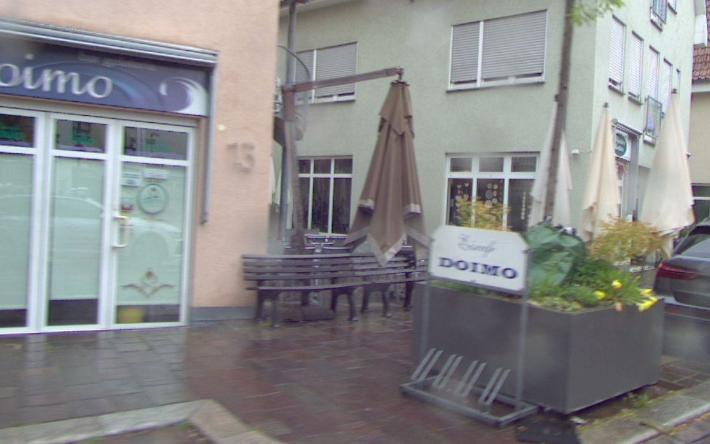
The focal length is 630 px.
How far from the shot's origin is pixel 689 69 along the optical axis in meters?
22.2

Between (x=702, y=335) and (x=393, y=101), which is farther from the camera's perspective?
(x=393, y=101)

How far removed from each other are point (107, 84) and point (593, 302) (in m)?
5.09

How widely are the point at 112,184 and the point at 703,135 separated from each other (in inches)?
841

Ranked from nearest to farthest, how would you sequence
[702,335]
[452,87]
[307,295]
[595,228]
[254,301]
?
[595,228]
[702,335]
[254,301]
[307,295]
[452,87]

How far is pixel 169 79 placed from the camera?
22.2ft

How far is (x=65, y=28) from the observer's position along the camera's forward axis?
6.12 metres

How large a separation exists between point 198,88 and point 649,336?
17.8ft

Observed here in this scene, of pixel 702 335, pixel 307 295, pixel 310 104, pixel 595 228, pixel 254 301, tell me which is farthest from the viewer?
pixel 310 104

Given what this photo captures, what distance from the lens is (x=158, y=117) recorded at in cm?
688

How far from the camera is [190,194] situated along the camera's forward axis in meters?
7.04

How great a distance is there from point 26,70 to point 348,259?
422 centimetres

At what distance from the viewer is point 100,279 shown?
665cm

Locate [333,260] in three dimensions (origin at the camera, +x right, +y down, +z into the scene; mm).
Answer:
(-314, 503, 8634)

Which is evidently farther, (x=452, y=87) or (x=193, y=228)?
(x=452, y=87)

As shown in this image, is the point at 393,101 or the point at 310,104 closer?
the point at 393,101

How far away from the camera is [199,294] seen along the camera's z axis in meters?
7.04

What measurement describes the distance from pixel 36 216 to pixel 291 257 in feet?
9.29

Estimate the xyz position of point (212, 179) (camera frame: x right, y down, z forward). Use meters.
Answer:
(-1.64, -0.47, 7.09)

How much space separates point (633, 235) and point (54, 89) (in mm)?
5612

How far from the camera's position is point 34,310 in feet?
20.8

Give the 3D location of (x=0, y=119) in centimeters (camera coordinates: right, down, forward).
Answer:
(-357, -100, 616)

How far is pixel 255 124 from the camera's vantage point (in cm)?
732
